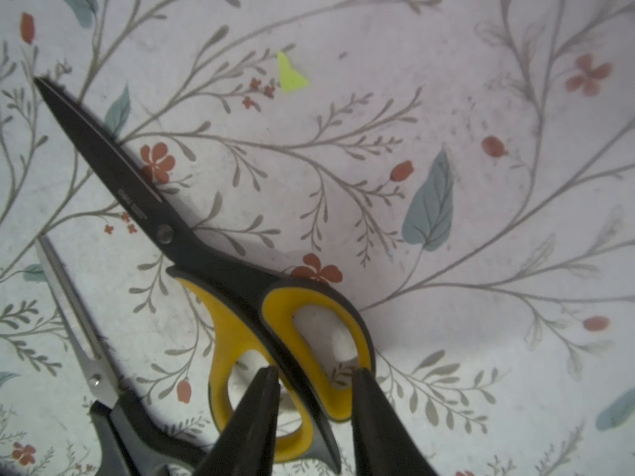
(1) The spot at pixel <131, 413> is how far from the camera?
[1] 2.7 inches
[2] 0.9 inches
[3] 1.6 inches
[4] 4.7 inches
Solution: [4] 4.7 inches
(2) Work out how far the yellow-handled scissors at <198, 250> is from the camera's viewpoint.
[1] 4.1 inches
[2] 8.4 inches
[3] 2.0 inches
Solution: [1] 4.1 inches
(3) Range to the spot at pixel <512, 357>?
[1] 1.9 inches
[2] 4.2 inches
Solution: [2] 4.2 inches
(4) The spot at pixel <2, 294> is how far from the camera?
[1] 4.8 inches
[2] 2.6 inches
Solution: [1] 4.8 inches
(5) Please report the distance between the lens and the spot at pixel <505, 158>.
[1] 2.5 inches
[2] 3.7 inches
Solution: [2] 3.7 inches
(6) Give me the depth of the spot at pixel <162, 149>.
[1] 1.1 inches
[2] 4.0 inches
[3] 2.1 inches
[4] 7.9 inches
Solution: [2] 4.0 inches
